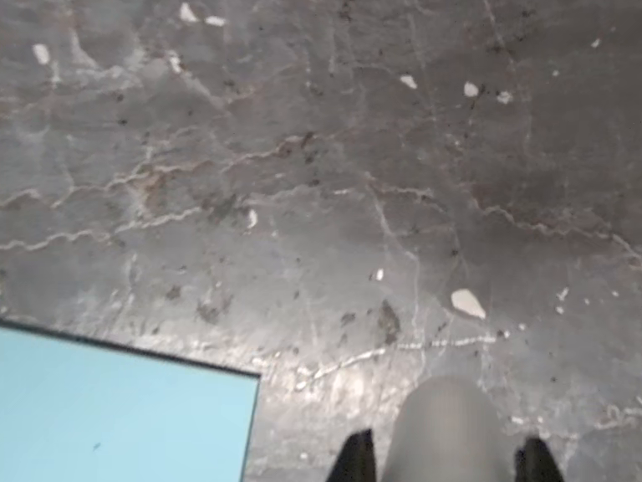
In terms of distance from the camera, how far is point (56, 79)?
13.1cm

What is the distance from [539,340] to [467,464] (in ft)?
0.180

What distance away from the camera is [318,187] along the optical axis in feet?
0.421

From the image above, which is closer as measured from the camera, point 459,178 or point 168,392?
point 459,178

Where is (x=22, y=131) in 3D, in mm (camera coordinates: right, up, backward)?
(-61, 24, -136)

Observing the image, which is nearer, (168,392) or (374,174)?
(374,174)

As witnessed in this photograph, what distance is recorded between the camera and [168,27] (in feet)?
0.401

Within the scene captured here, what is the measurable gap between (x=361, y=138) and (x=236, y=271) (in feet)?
0.134

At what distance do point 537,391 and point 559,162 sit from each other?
0.176 ft

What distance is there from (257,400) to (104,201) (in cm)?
5.6

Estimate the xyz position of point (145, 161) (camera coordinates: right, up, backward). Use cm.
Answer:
(-3.6, 1.8, -13.3)

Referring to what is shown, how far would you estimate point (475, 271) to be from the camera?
128 mm

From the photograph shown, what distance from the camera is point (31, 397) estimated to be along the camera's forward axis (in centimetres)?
15.8

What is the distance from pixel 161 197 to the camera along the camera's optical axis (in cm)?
13.6

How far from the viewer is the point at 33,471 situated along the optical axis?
0.541 feet

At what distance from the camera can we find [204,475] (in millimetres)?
158

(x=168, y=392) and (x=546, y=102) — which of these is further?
(x=168, y=392)

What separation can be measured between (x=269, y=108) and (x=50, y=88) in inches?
1.79

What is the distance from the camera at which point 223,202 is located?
134 millimetres

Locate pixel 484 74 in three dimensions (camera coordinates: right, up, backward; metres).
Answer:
(0.035, 0.033, -0.113)

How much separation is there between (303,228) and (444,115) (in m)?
0.040
